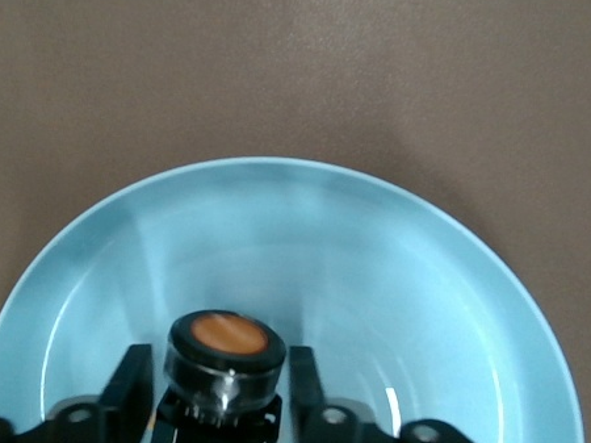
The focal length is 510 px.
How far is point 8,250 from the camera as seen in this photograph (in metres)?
0.168

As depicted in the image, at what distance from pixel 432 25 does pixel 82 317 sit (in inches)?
5.78

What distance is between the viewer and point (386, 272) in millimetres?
164

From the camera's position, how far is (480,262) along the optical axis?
15.4 cm

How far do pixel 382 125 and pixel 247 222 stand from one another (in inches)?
2.06

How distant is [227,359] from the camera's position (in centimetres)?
14.0

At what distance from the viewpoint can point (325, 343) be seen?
0.169m

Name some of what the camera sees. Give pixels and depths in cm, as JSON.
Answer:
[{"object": "orange switch", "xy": [221, 384], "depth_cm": 13.9}, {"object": "blue plate", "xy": [457, 312], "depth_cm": 16.4}]

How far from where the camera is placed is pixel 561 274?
0.552ft

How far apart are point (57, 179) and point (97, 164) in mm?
15

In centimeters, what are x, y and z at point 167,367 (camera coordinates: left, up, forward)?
(3.7, -4.2, 14.5)

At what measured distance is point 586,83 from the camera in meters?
0.159

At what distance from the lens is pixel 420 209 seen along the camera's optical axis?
15.1 centimetres

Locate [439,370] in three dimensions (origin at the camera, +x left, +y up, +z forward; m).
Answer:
(-0.045, -0.047, 0.169)

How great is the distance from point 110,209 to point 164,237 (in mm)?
20
